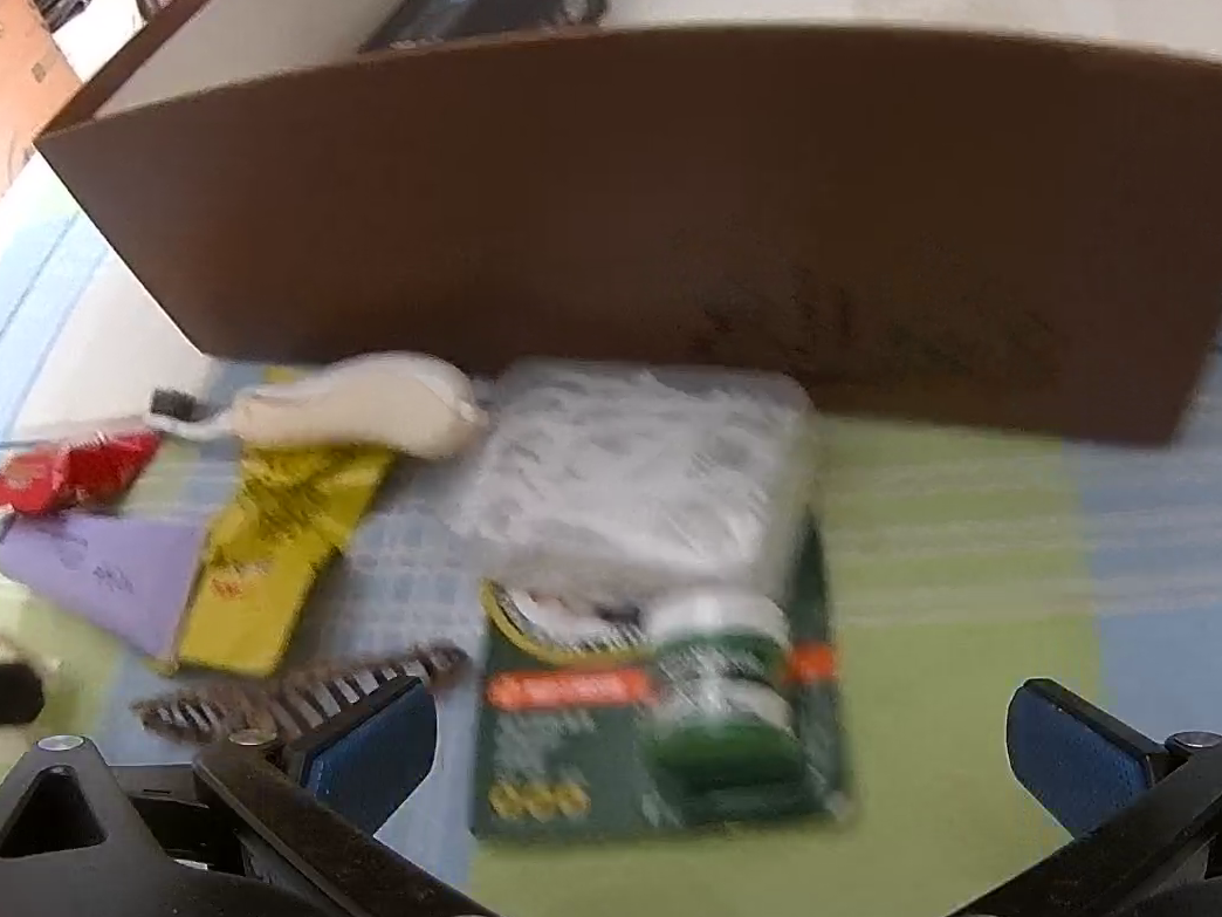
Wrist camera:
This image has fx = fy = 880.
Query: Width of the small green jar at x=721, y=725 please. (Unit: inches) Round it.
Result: 1
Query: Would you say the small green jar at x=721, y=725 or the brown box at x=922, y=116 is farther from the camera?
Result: small green jar
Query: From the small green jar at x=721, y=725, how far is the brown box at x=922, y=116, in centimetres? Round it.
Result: 12
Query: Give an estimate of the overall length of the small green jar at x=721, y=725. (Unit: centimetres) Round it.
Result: 4
